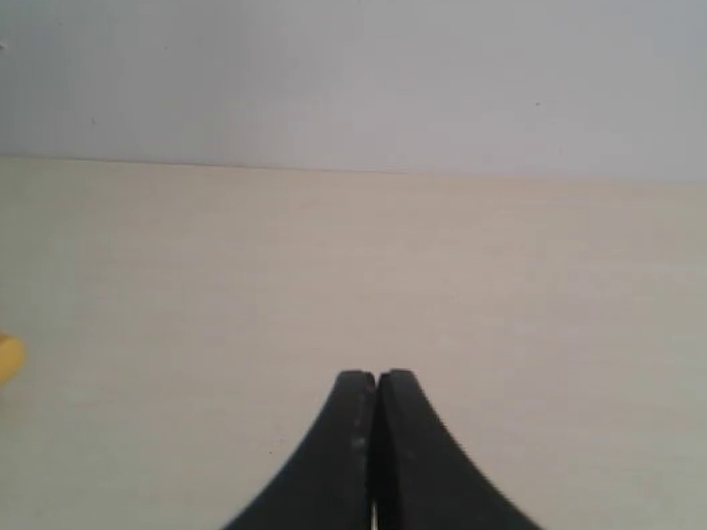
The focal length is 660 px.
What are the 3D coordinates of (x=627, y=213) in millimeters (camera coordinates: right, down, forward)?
(256, -48, 611)

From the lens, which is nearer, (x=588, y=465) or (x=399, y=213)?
(x=588, y=465)

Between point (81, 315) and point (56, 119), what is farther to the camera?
point (56, 119)

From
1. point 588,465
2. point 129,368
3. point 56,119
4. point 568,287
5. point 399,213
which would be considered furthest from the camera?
point 56,119

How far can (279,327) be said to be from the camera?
1.523 ft

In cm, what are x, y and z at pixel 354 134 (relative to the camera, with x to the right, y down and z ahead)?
(0.1, -13.4, 67.3)

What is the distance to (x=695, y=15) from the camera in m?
0.568

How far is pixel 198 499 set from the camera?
0.347 metres

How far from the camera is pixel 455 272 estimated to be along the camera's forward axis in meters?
0.523

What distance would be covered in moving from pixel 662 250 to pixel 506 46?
0.231m

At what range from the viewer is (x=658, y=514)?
1.111 ft

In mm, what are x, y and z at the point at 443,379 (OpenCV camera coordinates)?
(57, 72, 420)

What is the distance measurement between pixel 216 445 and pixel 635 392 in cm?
25.4

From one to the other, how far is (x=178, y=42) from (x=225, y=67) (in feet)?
0.164

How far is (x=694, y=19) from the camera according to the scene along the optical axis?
1.872 feet

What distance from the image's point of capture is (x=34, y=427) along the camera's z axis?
1.271 feet

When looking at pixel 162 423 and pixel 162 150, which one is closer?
pixel 162 423

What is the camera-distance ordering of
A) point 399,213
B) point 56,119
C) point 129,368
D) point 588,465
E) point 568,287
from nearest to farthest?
point 588,465, point 129,368, point 568,287, point 399,213, point 56,119

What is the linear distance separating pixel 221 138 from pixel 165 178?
2.89 inches

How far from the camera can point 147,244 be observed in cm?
56.1

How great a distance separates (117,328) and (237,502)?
17.4 cm

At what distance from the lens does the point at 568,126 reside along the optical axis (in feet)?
2.096
